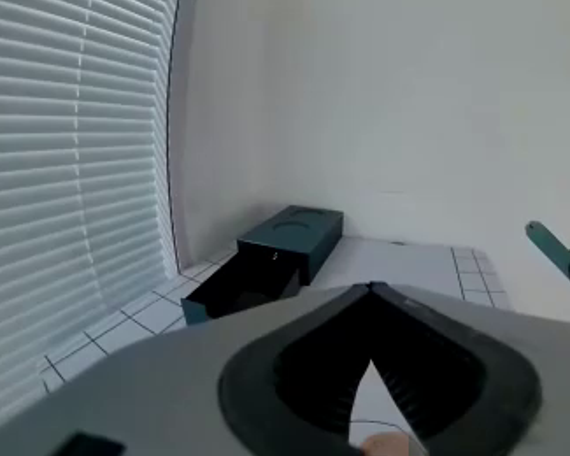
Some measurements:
Query: From the camera, how far is the spot at 402,71? [centimeters] Reply in plain English.
Result: About 48.3 cm from the camera.
Query: Find the real distance, not the image one, between the spot at 432,142 and the spot at 402,71. [centimeters] Reply in plain English.
Result: Roughly 18.5 cm in a straight line.
Query: camera to the spot at 118,114 distance pls
[centimeters] Reply in plain English.
Result: About 39.9 cm from the camera.
Query: Given the spot at 432,142 and the spot at 270,127, return the one farther from the camera. Reply in plain English.
Result: I'd go with the spot at 270,127.
Query: Is the spot at 518,267 at a shallower depth than the spot at 153,332?
Result: nope
Query: Give the depth of the spot at 328,74 relative to the camera. [centimeters] Reply in plain English.
Result: Roughly 56.2 cm from the viewpoint.
Query: Q: distance between the spot at 118,114 and the spot at 153,332? [centimeters] Reply in plain English.
Result: 33.2 cm
